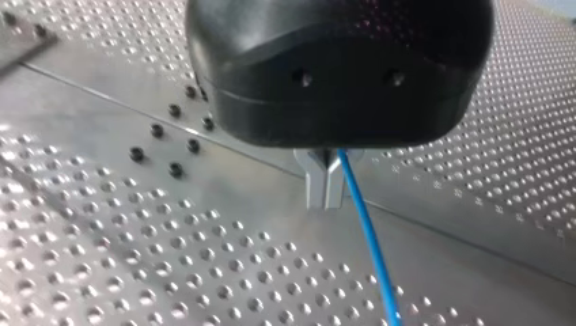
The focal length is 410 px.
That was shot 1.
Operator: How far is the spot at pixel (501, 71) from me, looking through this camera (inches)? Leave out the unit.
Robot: 22.6
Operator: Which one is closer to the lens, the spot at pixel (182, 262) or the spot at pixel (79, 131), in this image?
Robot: spot at pixel (182, 262)
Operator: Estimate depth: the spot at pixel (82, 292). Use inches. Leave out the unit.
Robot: 9.2
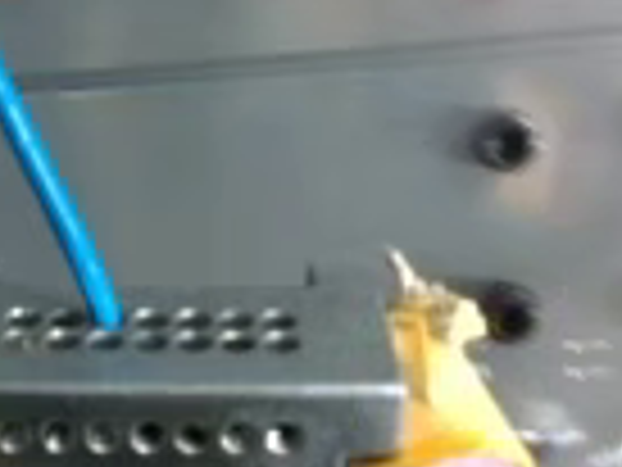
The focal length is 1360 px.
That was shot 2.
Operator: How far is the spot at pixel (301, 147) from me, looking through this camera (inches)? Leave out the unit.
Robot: 10.3
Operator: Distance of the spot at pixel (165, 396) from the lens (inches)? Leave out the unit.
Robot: 4.5
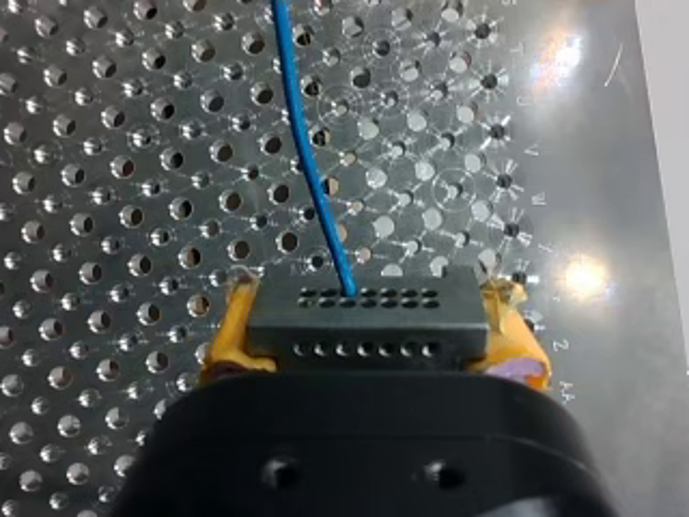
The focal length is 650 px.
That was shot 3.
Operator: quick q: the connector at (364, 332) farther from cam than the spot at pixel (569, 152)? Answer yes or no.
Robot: No.
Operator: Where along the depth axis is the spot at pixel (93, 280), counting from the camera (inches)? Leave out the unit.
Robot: 10.8
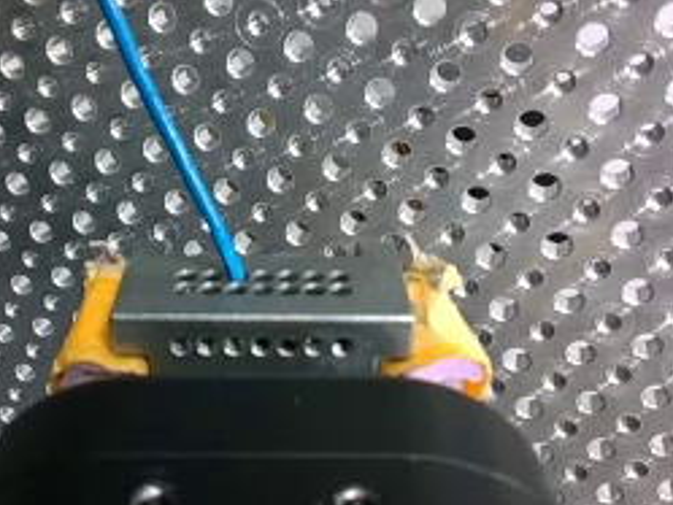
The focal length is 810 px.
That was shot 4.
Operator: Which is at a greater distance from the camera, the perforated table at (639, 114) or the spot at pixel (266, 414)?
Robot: perforated table at (639, 114)
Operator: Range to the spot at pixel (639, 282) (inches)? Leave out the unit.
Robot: 11.1
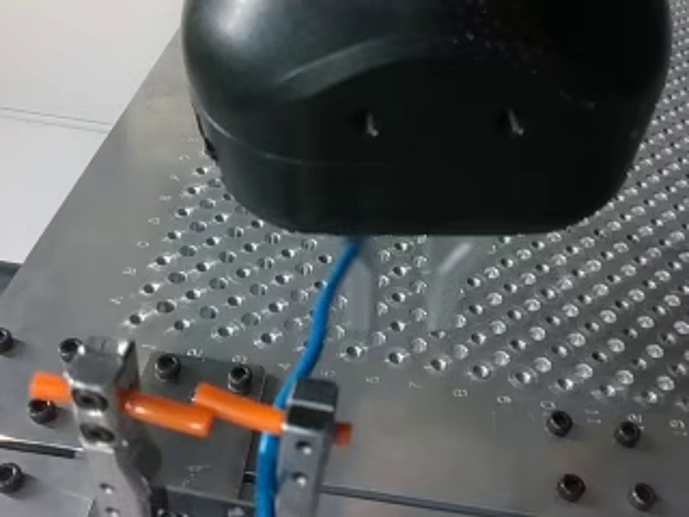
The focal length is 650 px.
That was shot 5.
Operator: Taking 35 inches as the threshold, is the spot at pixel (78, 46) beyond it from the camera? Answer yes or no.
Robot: Yes.
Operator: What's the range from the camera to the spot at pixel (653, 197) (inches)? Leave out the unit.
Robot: 16.9
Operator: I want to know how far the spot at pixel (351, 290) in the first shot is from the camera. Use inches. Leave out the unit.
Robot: 11.1
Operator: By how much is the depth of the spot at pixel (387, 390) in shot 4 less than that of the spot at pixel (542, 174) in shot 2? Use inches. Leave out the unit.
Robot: 6.6
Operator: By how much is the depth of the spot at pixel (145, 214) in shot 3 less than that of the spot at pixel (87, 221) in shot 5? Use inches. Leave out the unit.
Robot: 2.9
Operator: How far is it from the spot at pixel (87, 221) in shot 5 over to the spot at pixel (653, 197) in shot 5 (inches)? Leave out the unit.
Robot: 13.7
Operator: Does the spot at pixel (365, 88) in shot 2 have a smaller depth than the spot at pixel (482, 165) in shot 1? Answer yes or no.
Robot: Yes.
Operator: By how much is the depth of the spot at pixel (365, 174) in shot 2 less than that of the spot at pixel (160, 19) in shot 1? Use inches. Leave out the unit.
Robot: 7.1
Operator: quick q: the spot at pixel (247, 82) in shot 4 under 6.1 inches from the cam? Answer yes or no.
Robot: No.
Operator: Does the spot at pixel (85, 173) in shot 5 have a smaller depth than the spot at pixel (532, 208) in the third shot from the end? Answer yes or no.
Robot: No.
